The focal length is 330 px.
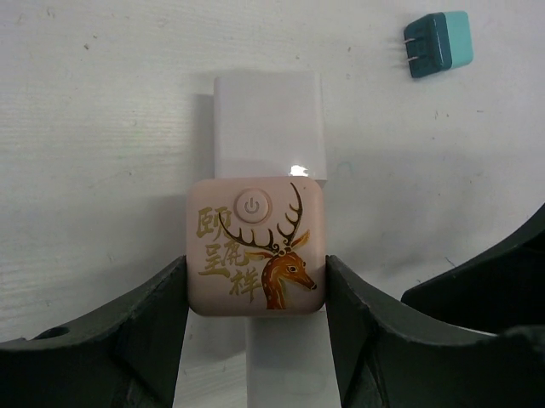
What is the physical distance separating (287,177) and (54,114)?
0.372 ft

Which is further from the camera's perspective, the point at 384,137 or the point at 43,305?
the point at 384,137

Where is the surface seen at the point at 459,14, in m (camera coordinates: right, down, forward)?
(0.134, -0.142, 0.242)

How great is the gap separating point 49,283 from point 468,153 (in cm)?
32.8

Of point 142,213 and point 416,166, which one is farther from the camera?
point 416,166

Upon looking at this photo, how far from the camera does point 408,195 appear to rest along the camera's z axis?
0.873ft

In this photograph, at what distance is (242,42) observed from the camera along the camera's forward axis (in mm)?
192

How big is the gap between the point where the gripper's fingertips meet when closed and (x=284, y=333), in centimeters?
3.8

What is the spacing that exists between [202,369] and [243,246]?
0.108 m

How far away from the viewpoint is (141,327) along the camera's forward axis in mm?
90

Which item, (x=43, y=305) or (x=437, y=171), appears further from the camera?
(x=437, y=171)

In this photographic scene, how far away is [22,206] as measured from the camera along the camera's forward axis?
5.85 inches

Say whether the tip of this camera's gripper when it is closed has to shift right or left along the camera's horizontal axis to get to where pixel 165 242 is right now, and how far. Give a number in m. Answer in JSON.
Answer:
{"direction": "left", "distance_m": 0.053}

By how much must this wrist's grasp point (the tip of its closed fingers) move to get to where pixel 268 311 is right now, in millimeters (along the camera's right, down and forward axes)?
(5, 16, -21)

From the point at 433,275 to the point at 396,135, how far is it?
127mm

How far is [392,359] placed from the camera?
69 mm

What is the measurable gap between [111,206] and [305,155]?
0.328 feet

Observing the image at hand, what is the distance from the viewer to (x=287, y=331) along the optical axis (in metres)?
0.156

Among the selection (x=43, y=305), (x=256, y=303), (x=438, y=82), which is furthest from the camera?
(x=438, y=82)

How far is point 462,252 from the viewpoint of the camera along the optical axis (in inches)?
12.02

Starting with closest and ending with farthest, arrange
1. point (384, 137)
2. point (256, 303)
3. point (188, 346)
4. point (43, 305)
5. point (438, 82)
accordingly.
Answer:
point (256, 303) → point (43, 305) → point (188, 346) → point (384, 137) → point (438, 82)

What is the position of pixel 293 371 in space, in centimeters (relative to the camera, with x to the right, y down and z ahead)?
(0.7, 7.9, 15.7)

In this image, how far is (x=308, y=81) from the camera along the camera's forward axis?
17.0cm

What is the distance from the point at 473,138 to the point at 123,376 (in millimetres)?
328

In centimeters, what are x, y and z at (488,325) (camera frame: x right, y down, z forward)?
(12.4, 7.0, 19.4)

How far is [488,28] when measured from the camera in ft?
0.994

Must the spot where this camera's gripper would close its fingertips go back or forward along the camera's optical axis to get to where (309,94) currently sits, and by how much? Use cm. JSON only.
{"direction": "forward", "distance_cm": 2.0}
